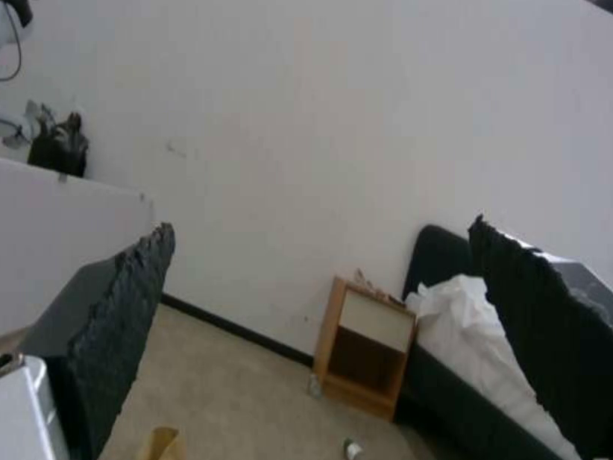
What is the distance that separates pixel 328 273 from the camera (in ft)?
6.87

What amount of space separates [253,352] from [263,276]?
32.1 cm

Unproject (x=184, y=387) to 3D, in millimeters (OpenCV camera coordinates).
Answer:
(-439, 426, 1280)

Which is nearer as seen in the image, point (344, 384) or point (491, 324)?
point (491, 324)

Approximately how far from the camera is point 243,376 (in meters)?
1.57

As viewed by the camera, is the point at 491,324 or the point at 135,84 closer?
the point at 491,324

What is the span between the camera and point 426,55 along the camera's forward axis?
2112 mm

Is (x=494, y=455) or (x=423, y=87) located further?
(x=423, y=87)

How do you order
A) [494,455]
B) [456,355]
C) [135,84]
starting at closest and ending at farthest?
[494,455] → [456,355] → [135,84]

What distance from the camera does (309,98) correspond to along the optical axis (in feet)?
6.75

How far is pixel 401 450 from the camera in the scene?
5.121 ft

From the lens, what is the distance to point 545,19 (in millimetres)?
2176

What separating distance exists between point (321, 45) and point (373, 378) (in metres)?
1.39

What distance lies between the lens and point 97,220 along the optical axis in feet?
4.63

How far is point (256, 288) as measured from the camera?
2047 millimetres

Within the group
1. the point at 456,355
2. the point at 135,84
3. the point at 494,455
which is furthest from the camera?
the point at 135,84

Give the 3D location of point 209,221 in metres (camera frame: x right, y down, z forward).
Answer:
(-0.546, -0.034, 2.021)

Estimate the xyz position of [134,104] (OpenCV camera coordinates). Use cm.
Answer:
(-94.7, -52.1, 197.0)

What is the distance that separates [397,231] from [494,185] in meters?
0.62

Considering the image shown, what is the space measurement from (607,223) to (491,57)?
1059 mm

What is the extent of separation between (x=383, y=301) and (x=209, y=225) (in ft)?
3.27

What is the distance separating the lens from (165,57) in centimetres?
197.8

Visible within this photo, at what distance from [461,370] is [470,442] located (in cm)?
20.7
